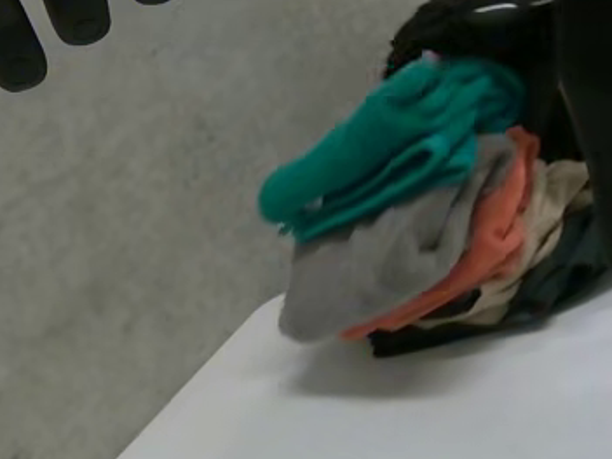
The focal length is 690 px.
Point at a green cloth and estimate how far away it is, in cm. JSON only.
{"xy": [408, 140], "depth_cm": 53.7}
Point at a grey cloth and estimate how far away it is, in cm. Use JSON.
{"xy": [365, 269], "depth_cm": 56.1}
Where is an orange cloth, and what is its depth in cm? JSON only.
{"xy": [494, 252], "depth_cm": 53.9}
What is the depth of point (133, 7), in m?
0.95
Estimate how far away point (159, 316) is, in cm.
87.1
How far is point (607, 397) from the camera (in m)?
0.46
